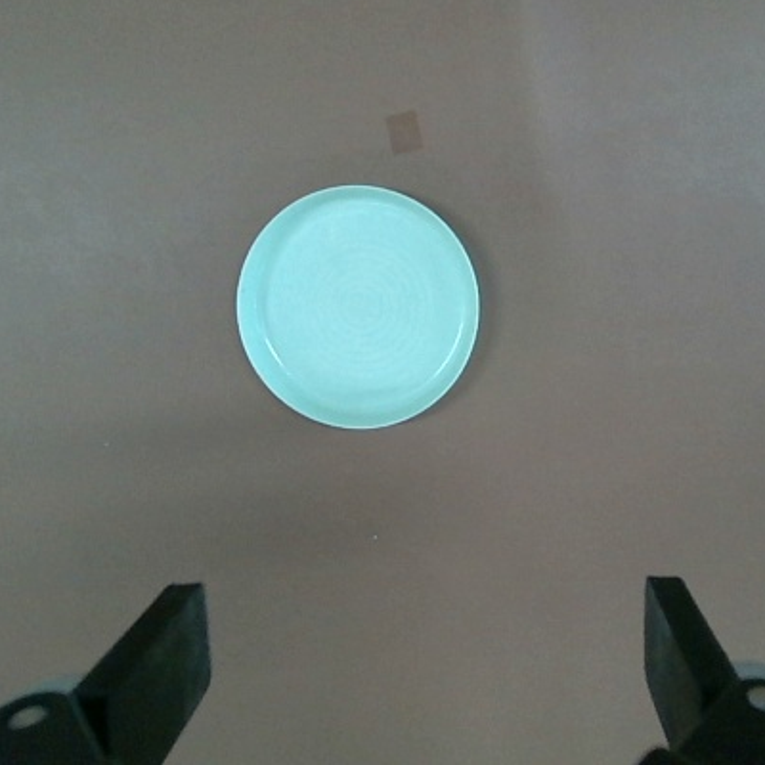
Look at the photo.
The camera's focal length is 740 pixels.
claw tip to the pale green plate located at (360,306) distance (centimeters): 42.2
